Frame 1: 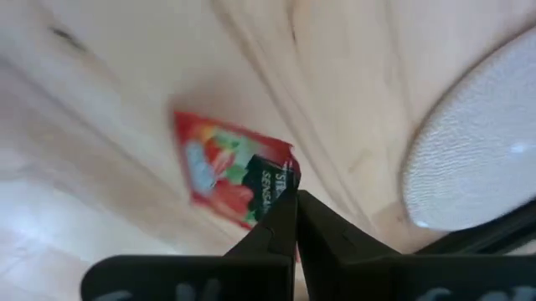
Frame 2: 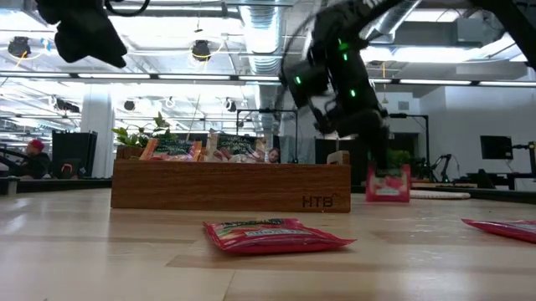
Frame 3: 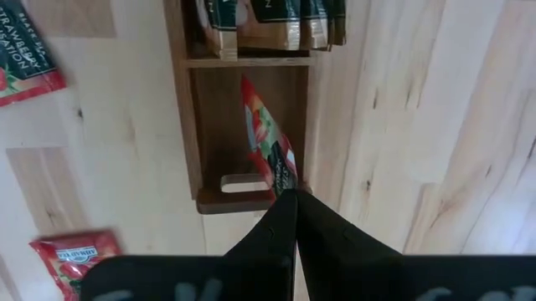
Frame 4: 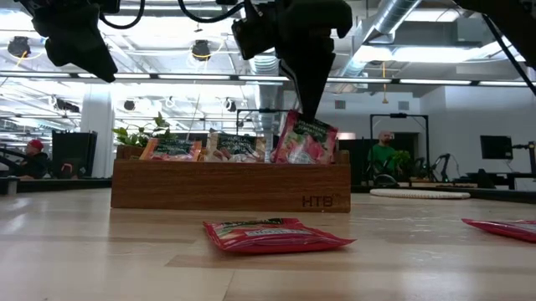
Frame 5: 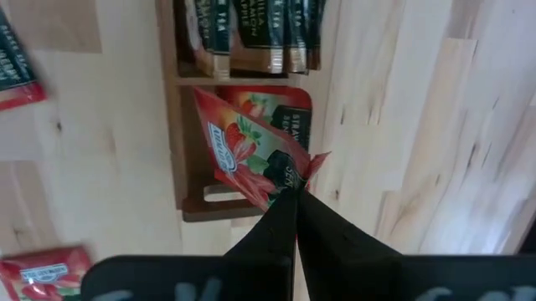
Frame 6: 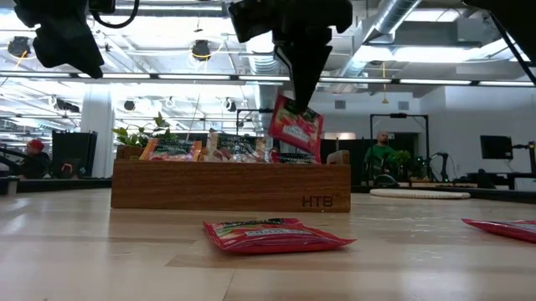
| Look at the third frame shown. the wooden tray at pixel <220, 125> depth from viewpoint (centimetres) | 19.5 |
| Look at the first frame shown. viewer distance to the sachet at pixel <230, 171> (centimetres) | 15.1 |
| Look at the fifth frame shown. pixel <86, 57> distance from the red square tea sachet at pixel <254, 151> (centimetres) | 14.0 |
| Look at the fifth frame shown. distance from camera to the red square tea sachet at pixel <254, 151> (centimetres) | 11.8 |
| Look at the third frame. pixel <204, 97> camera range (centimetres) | 18.7 |
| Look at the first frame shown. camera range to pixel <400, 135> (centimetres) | 18.3 |
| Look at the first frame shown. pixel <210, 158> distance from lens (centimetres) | 14.7 |
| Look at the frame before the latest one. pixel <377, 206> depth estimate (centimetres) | 28.3 |
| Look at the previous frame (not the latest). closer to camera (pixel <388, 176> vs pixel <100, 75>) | pixel <100, 75> |
